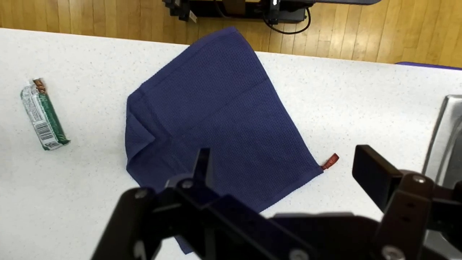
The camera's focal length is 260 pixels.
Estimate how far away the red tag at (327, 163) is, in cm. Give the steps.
True span: about 3.9 cm
Endpoints: (322, 169), (337, 155)
Span in pixels = sqrt((337 - 322)^2 + (169 - 155)^2) = 21 px
Distance = focal length * true span / span in pixels = 260 * 3.9 / 21 = 48.3 cm
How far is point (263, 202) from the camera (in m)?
0.55
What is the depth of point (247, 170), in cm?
52.8
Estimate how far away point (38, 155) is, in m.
0.54
